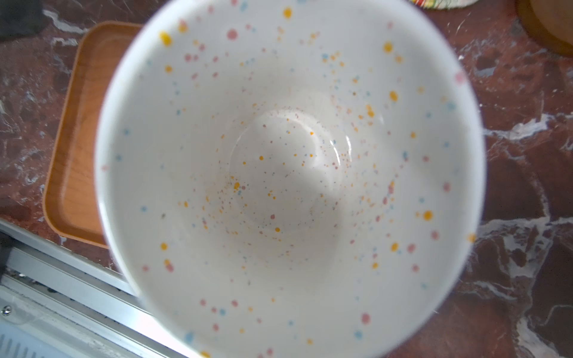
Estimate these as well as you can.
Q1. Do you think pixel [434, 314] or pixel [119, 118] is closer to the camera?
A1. pixel [119, 118]

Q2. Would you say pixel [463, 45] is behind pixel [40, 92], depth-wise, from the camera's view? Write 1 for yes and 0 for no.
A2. 0

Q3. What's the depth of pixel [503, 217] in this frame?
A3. approximately 182 millimetres

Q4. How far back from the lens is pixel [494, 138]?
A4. approximately 187 millimetres

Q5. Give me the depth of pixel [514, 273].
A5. approximately 178 millimetres

